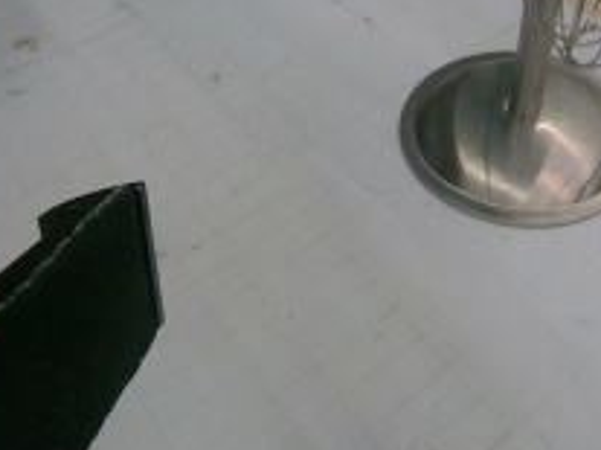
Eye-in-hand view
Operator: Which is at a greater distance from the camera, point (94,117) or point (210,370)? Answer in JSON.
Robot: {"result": "point (94,117)"}
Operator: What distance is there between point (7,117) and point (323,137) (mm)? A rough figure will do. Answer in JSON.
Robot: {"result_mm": 211}
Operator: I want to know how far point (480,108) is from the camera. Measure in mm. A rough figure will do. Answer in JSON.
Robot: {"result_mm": 372}
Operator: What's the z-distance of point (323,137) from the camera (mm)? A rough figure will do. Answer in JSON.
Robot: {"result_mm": 383}
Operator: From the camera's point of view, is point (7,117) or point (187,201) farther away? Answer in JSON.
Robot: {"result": "point (7,117)"}
